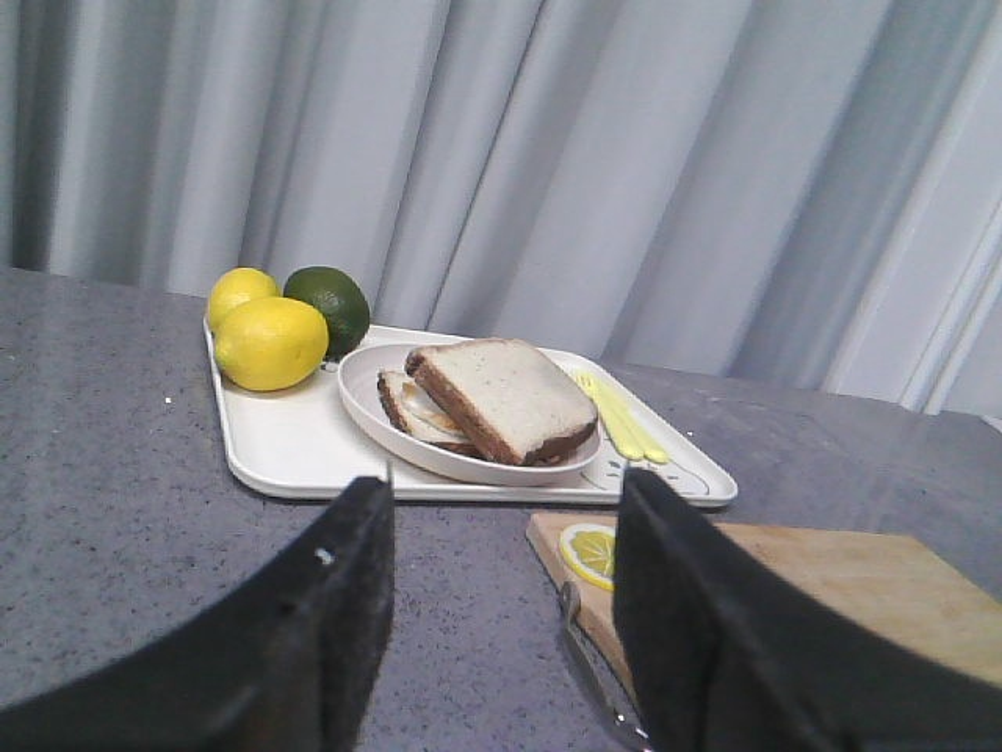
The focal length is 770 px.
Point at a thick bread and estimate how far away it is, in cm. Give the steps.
Position in the image: (520, 408)
Edge pixels: (459, 344), (562, 455)
Size in pixels = √((562 - 459)² + (455 - 344)²) = 151 px
Actual size ≈ 10.8 cm
Depth = focal length × actual size / size in pixels = 770 × 10.8 / 151 = 55.1 cm
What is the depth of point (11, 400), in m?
0.443
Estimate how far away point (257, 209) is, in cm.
68.6
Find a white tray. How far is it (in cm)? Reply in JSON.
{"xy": [293, 445], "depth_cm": 48.0}
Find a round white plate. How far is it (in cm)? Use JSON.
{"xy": [360, 368], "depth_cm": 58.2}
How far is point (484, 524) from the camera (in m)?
0.466
